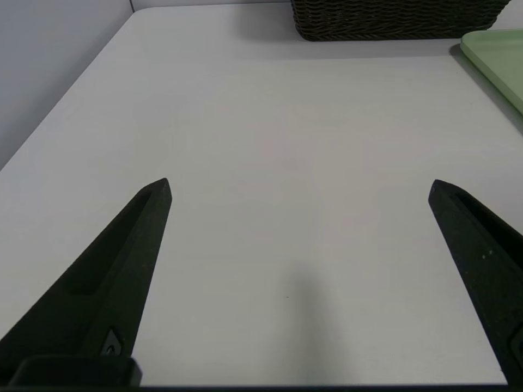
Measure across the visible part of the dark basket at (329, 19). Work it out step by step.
Real size ≈ 23.4 cm
Edges: (295, 20), (495, 20)
Size in the image = 495 - 295 = 200 px
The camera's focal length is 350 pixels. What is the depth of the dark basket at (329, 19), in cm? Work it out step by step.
Depth = focal length · real size / size in the image = 350 · 23.4 / 200 = 40.9 cm
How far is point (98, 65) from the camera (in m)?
0.412
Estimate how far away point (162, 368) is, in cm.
16.7
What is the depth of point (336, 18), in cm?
40.6
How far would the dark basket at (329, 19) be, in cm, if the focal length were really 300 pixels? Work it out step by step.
Depth = focal length · real size / size in the image = 300 · 23.4 / 200 = 35.1 cm
